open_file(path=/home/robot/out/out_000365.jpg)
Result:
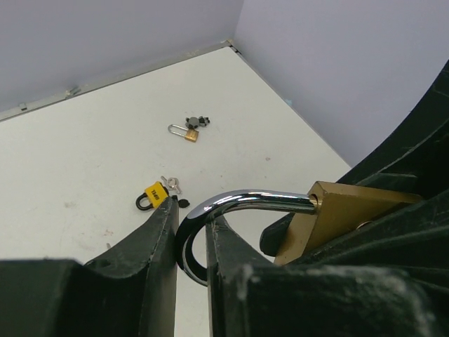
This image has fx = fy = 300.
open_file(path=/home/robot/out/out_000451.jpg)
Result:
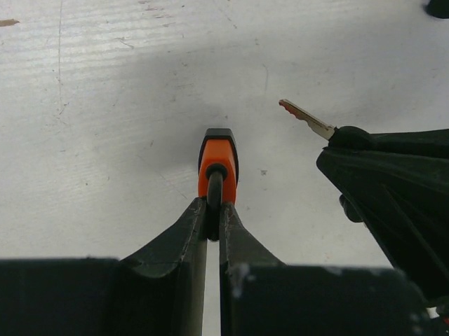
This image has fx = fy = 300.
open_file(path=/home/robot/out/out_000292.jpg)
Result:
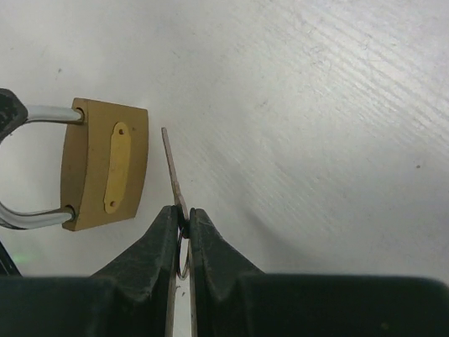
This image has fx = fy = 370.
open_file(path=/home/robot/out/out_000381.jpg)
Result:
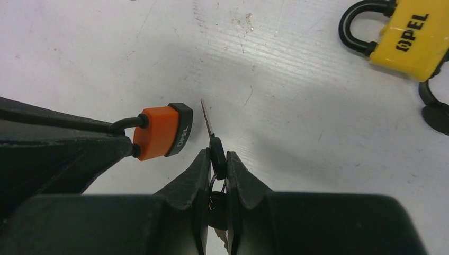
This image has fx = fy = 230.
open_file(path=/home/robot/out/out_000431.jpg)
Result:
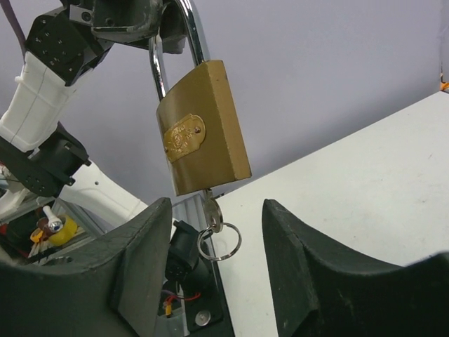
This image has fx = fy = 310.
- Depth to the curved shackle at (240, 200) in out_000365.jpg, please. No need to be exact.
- 118 millimetres.
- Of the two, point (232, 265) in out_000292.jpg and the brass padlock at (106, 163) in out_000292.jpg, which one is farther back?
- The brass padlock at (106, 163) in out_000292.jpg.
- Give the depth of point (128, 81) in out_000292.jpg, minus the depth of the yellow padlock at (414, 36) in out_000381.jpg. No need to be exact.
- 83 millimetres.
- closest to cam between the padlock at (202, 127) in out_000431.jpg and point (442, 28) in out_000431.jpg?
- The padlock at (202, 127) in out_000431.jpg.
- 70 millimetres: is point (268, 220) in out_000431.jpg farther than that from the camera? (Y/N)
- Y.
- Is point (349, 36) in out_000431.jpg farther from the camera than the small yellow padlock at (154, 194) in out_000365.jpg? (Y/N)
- Y.
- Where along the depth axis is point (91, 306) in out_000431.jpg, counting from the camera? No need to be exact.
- 56 millimetres.
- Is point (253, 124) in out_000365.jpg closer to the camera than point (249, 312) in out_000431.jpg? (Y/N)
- N.
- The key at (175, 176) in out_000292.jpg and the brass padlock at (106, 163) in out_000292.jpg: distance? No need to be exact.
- 40 millimetres.
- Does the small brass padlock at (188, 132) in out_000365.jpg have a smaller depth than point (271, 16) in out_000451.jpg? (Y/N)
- N.
